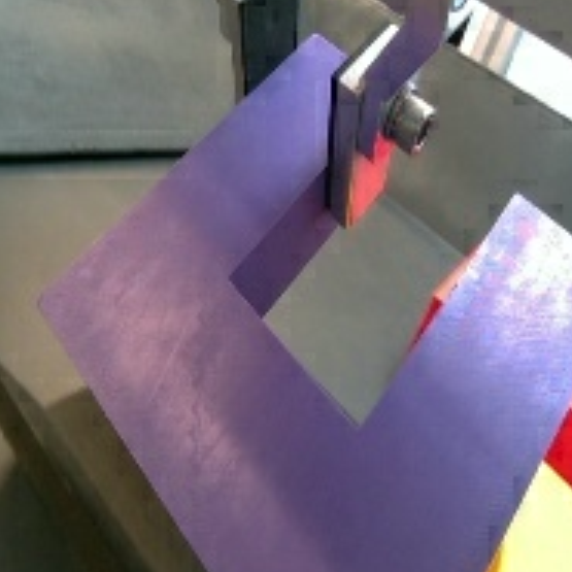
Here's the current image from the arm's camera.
> For point (533, 140) and point (332, 140), which is farther from the camera?
point (533, 140)
> depth of point (122, 85)
I need it in cm.
35.2
> How far away from the viewer does point (514, 41) sit in cm?
57.7
> How far does the camera sit from point (554, 431) in cm?
14.5
> What's the distance to point (360, 13) from the camera position in cm?
59.0
> What's the distance to point (248, 316) from the camera position in cm?
15.9
> Please determine how far apart point (554, 431) and point (122, 85) are. I need it in cm.
32.4
> How far does point (332, 140) sit from point (514, 41) in cm?
51.2
